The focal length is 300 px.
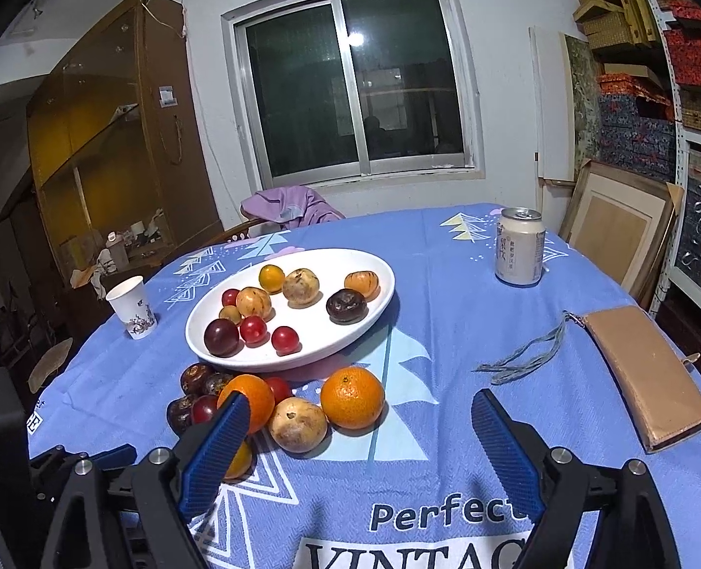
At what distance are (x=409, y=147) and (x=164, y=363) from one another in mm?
1452

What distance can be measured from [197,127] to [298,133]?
0.548m

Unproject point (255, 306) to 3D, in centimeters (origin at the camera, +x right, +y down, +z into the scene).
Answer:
(-10.9, 2.4, 33.9)

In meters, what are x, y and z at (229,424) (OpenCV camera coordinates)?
(-0.041, 0.046, 0.089)

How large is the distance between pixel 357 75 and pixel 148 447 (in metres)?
1.613

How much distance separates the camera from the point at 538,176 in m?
1.240

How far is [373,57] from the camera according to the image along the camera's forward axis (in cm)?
120.2

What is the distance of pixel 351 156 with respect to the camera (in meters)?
1.480

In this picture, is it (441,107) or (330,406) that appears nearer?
(330,406)

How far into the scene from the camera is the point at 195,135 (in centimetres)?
128.0

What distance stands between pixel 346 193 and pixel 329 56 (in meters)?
0.759

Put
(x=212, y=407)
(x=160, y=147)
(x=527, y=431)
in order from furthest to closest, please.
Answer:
(x=160, y=147) → (x=212, y=407) → (x=527, y=431)

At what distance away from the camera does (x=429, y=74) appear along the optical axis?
47.97 inches

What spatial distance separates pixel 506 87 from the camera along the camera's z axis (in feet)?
3.504

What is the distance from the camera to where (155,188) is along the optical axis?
3.480ft

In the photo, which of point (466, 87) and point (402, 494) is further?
point (466, 87)

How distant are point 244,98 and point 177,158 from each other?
1.632 feet

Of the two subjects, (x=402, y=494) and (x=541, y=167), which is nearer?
(x=402, y=494)

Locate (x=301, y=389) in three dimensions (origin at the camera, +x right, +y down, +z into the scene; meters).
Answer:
(-0.045, 0.093, 0.257)

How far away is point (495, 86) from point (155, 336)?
5.119 ft

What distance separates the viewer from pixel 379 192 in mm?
1424

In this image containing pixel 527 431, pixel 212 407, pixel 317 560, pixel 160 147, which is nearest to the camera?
pixel 527 431

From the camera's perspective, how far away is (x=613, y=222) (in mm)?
872
